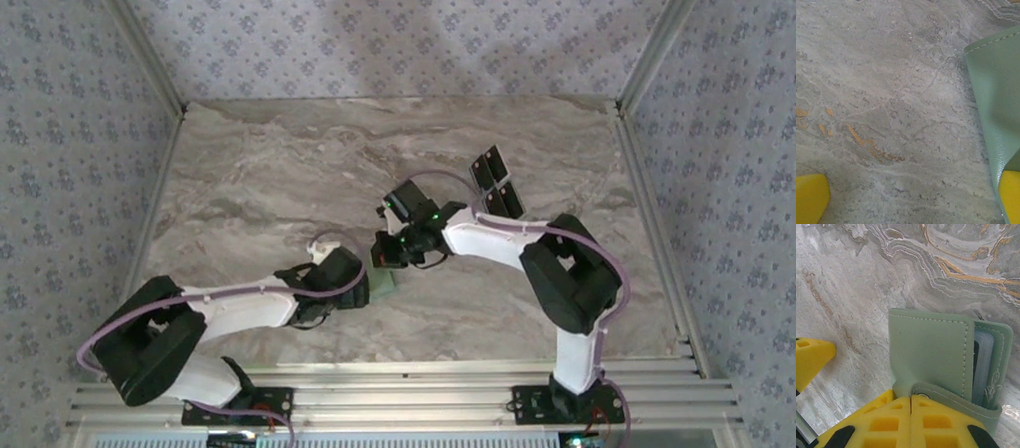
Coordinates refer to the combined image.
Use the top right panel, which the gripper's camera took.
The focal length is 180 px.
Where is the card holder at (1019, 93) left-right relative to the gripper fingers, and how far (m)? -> 0.049 metres right
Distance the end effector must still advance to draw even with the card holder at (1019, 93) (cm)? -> 1.1 centimetres
